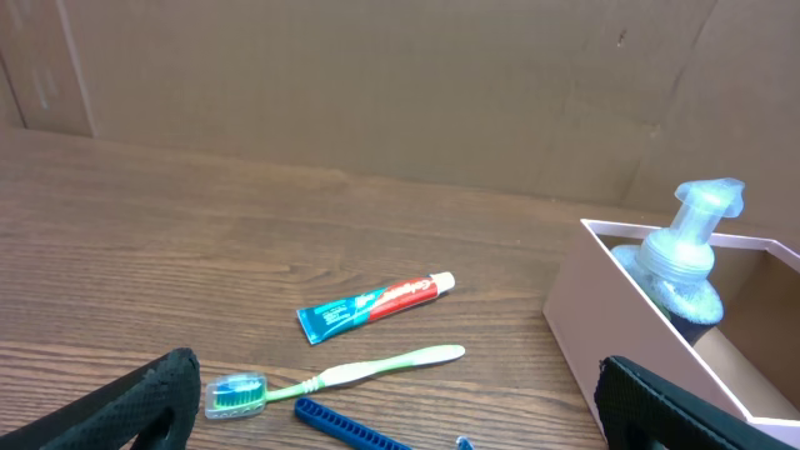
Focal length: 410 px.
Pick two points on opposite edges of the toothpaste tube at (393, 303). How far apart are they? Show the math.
Physical size ≈ 14.2 cm
Endpoints: (302, 328), (453, 287)
Apparent size = sqrt((453 - 302)^2 + (328 - 287)^2) = 156 px
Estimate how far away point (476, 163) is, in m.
0.608
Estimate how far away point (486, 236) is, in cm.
50.2
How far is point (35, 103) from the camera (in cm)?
55.9
